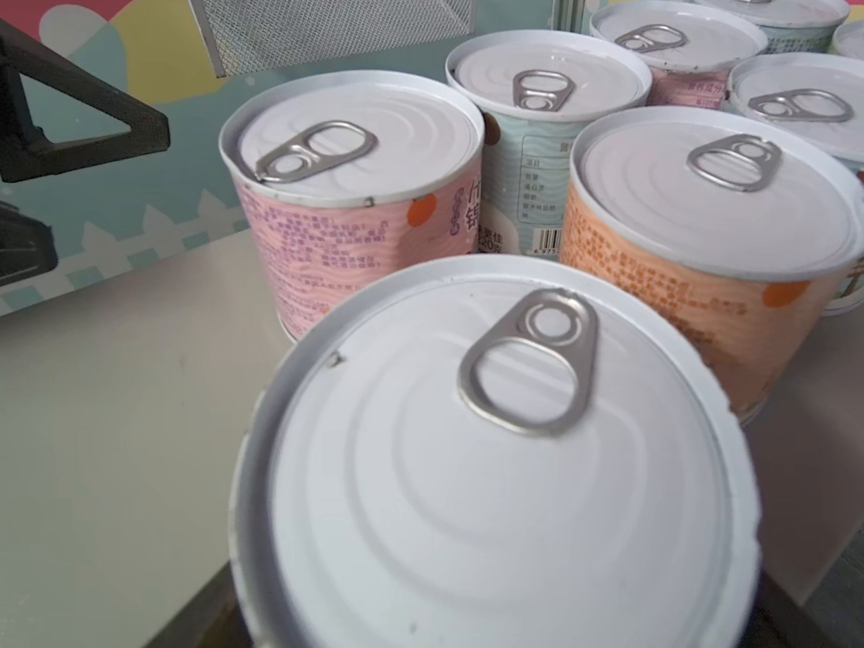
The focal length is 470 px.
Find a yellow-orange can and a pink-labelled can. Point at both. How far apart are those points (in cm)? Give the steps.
Yellow-orange can: at (716, 217), depth: about 11.4 cm
Pink-labelled can: at (350, 153), depth: about 13.0 cm
Difference in the image plane: about 9.4 cm
Depth difference = 13.0 - 11.4 = 1.6 cm
Total distance = sqrt(difference in the image plane^2 + depth difference^2) = sqrt(9.4^2 + 1.6^2) = 9.5 cm
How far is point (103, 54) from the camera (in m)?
0.463
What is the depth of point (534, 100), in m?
0.158
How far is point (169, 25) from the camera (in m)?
0.478
